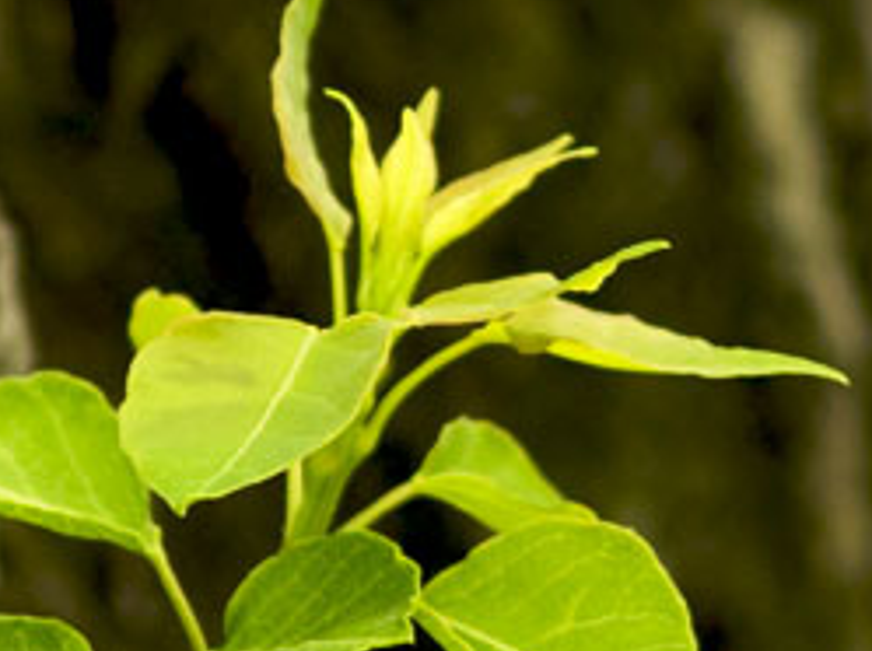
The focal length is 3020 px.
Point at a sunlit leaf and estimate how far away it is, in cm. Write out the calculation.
Pixel: (642, 344)
Opposite edges: (506, 323), (845, 379)
Apparent size = sqrt((845 - 506)^2 + (379 - 323)^2) = 344 px
Actual size ≈ 4.7 cm
Depth = focal length * actual size / apparent size = 3020 * 4.7 / 344 = 41.3 cm
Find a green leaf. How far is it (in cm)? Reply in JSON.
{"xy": [302, 99], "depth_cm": 42.5}
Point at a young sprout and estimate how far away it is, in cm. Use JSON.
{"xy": [316, 582], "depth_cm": 39.4}
